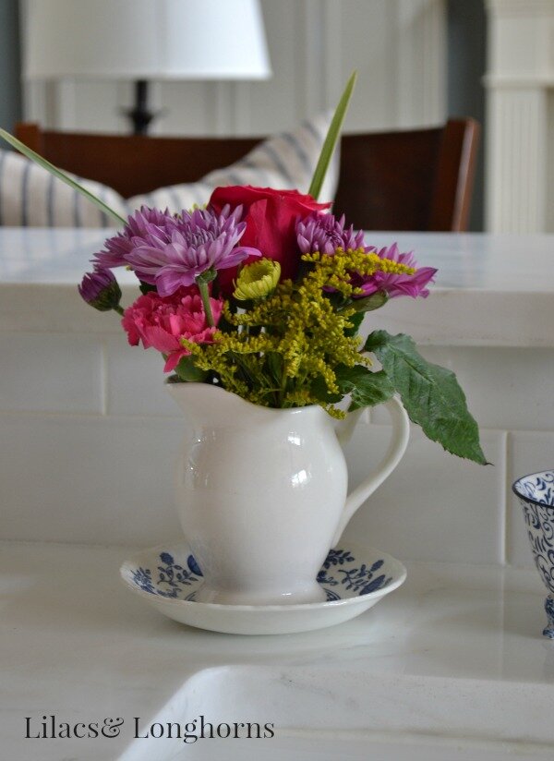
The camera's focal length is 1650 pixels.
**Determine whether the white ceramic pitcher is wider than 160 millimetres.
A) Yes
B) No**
B

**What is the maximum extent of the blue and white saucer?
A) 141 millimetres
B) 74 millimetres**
A

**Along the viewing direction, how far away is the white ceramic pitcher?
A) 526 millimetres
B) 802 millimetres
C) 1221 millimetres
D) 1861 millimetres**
B

